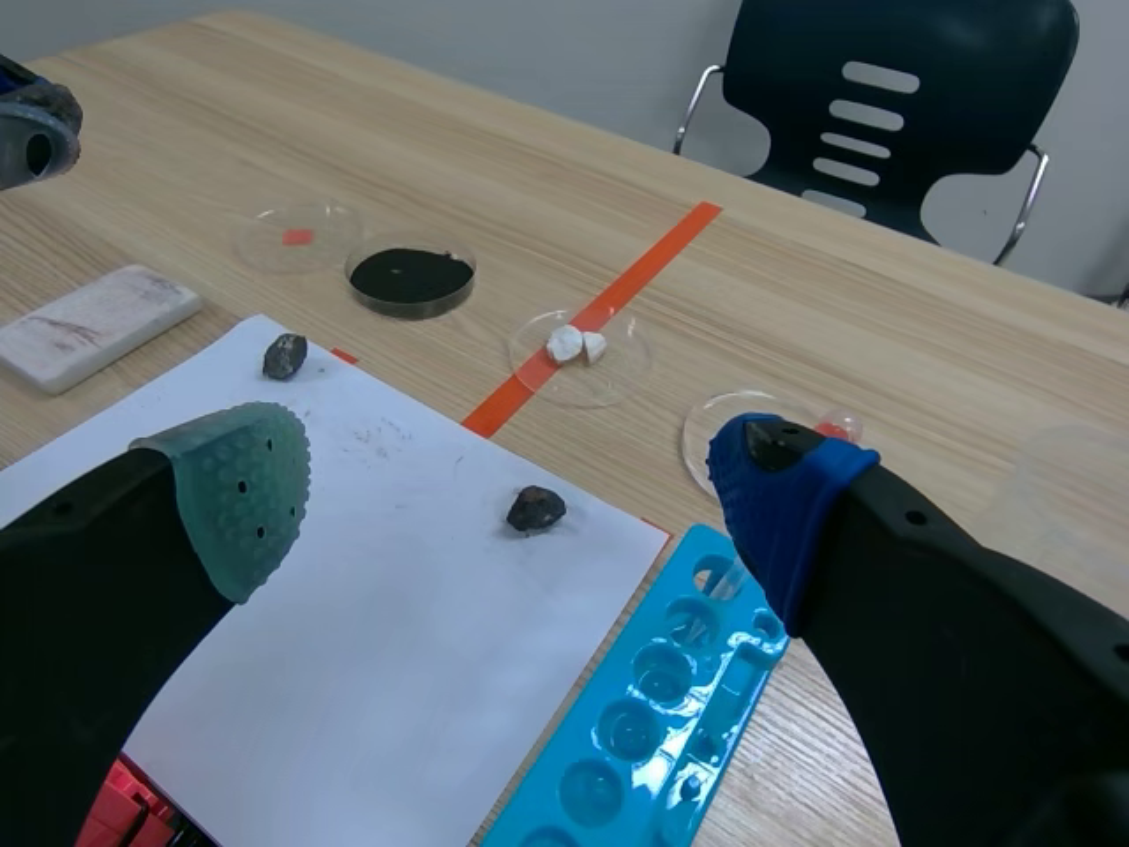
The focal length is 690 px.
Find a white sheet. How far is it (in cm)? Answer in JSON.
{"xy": [366, 704], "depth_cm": 28.6}
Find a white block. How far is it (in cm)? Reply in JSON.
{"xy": [67, 339], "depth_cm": 40.1}
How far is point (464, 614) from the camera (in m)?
0.32
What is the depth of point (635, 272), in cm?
50.8
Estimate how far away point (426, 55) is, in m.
1.31
